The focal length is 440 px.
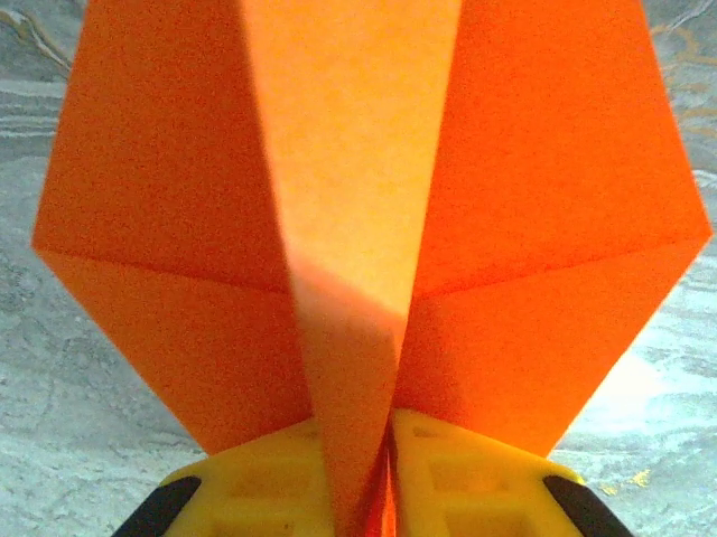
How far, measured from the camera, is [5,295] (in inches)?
3.50

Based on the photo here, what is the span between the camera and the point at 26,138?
80 mm

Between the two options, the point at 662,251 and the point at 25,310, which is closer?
the point at 662,251

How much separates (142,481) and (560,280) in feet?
0.33

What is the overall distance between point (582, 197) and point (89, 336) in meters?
0.10

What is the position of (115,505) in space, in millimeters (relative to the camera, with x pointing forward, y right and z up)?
(104, -59, -56)

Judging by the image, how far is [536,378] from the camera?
0.08 m

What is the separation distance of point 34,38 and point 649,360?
0.13 metres

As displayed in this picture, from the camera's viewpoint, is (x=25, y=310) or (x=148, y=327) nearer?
(x=148, y=327)

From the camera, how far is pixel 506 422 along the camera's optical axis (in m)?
0.08

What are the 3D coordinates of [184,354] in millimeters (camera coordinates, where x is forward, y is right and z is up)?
(73, -30, -14)

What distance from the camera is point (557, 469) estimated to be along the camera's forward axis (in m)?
0.07

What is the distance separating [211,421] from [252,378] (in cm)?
1.5

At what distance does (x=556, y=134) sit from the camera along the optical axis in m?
0.06

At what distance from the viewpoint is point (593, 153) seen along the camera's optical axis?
0.06 m

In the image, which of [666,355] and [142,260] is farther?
[666,355]

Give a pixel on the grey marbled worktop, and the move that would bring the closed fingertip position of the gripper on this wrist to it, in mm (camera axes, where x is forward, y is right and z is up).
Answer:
[67, 425], offset (5, -68, 0)

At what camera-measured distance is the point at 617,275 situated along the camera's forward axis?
2.52 inches

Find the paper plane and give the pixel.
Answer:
[370, 201]
